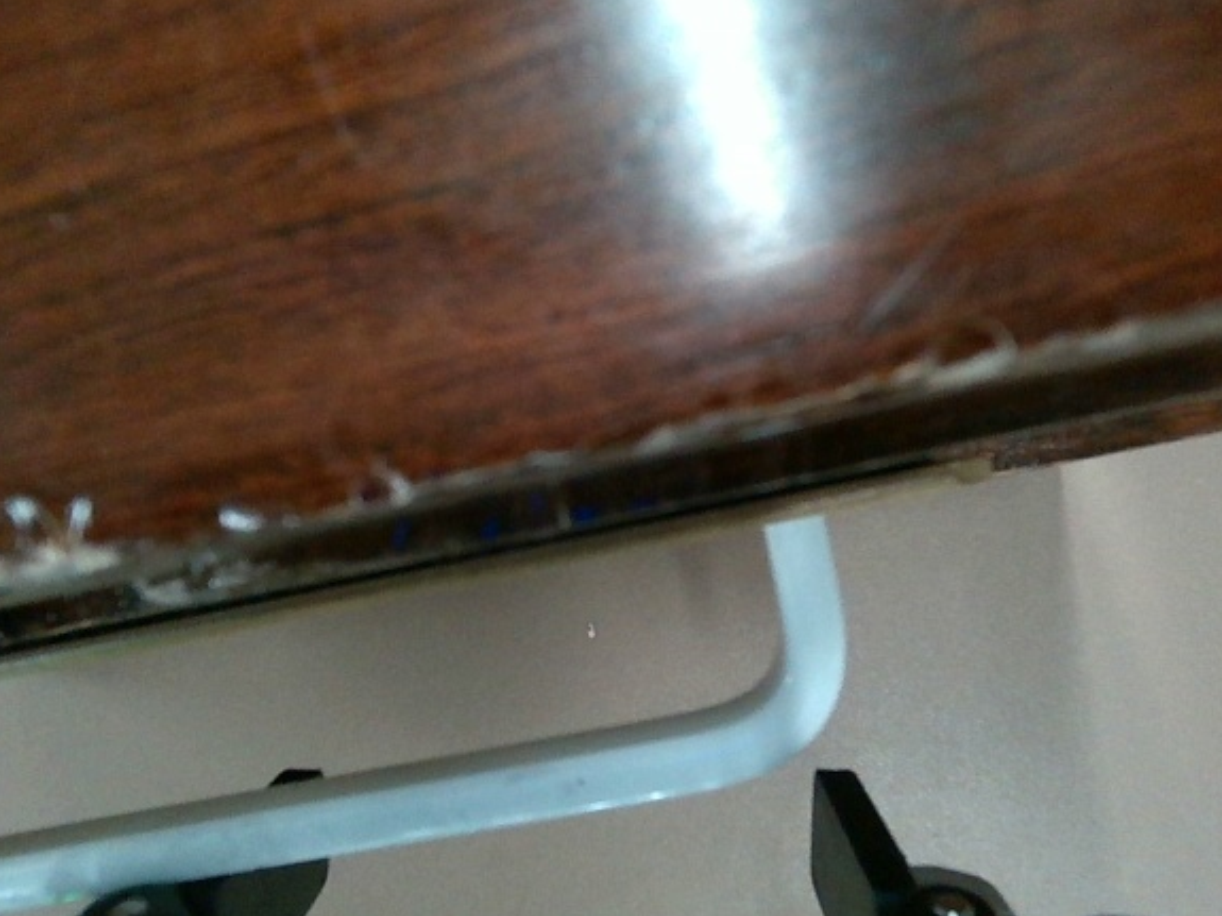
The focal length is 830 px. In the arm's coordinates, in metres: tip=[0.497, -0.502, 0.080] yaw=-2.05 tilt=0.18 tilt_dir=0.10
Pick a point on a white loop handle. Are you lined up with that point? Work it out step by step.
White loop handle: pixel (576, 776)
Going straight down, the gripper lands at: (620, 720)
Error right in the image ≈ 0.013 m (measured in the arm's xy plane; from this camera angle, the point appears left of the landing spot)
Error up in the image ≈ 0.023 m (measured in the arm's xy plane; from this camera angle, the point appears below the landing spot)
Image right, in the arm's axes = (cos(yaw), sin(yaw)) = (cos(-2.05), sin(-2.05)) = (-0.461, -0.887)
Image up, in the arm's axes = (-sin(yaw), cos(yaw)) = (0.887, -0.461)
Move = error right × image right + error up × image up = 0.013 × (-0.461, -0.887) + 0.023 × (0.887, -0.461) = (0.014, -0.022) m
Target = tip + move = (0.497, -0.502) + (0.014, -0.022) = (0.511, -0.524) m
Length of the move = √(0.014² + (-0.022)²) = 0.026 m
Lined up (within 0.02 m)? 0.026 ≥ 0.02, so no
